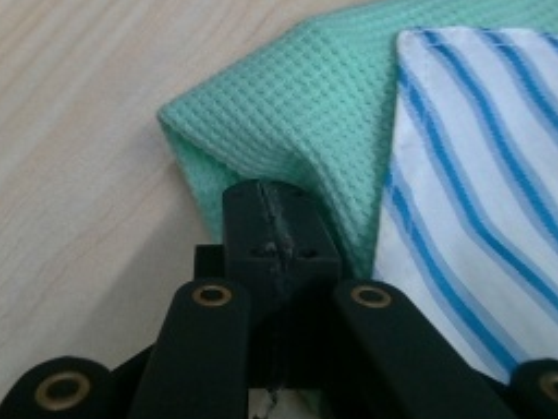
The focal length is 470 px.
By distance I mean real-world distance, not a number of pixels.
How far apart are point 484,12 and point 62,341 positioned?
0.433ft

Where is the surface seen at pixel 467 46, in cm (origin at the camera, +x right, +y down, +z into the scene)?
(4.5, -3.9, 11.8)

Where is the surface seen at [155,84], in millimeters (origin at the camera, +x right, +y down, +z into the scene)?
(-34, -35, 126)

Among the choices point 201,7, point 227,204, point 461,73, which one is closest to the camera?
point 227,204

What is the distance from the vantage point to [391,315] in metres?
0.07

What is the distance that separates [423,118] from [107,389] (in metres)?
0.08

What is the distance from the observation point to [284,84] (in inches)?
3.85

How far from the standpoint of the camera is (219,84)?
0.327ft

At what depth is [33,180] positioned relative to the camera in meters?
0.11

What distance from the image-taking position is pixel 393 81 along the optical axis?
10.7 centimetres

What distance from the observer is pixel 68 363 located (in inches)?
2.31

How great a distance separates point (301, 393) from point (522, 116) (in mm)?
79

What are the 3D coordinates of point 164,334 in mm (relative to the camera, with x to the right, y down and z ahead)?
(-15, 17, 62)

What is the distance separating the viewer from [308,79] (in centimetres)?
9.9

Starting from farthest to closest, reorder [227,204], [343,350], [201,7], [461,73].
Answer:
[201,7] → [461,73] → [227,204] → [343,350]

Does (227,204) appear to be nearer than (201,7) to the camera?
Yes

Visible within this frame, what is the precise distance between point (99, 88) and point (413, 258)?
0.295 ft

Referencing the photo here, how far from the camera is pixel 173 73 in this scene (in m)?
0.13

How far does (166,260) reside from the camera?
0.12m

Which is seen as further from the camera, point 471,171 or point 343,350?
point 471,171
